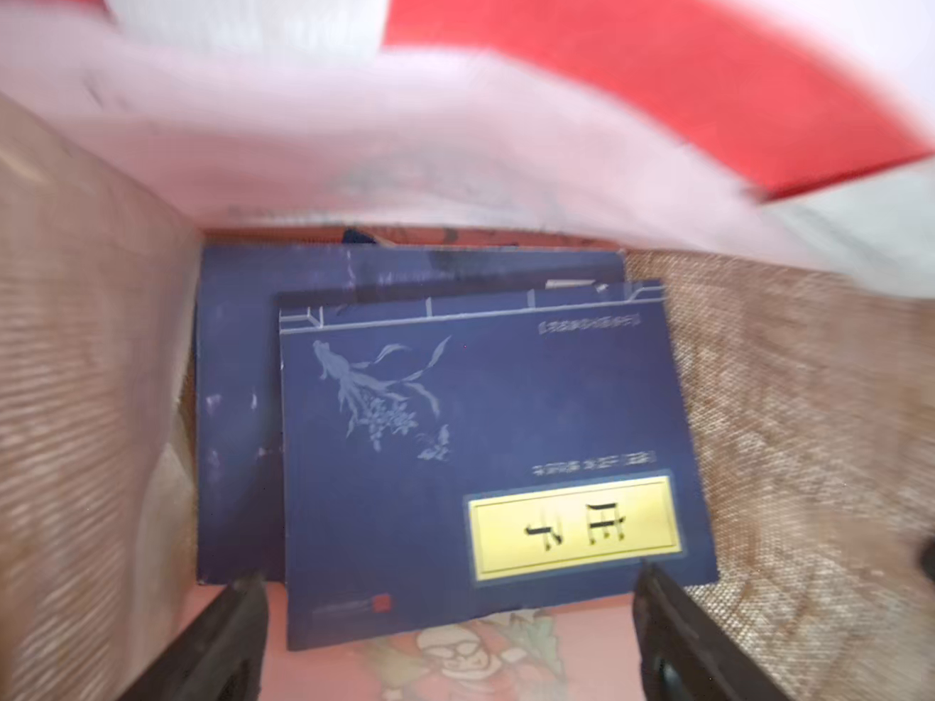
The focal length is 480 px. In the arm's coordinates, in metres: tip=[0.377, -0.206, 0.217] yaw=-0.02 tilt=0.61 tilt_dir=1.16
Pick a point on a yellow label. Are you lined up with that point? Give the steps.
Yellow label: at (578, 525)
Where the gripper would land if lowered vertically: (378, 477)
Error right in the image ≈ 0.086 m
Error up in the image ≈ -0.021 m
Image right, in the arm's axes = (cos(yaw), sin(yaw)) = (cos(-0.02), sin(-0.02)) = (1.000, -0.020)
Image up, in the arm's axes = (-sin(yaw), cos(yaw)) = (0.020, 1.000)
Move = error right · image right + error up · image up = 0.086 · (1.000, -0.020) + (-0.021) · (0.020, 1.000) = (0.086, -0.023) m
New position = tip + move = (0.377, -0.206) + (0.086, -0.023) = (0.463, -0.229) m
Length of the move = √(0.086² + (-0.023)²) = 0.089 m
Lined up (within 0.02 m)? 0.089 ≥ 0.02, so no
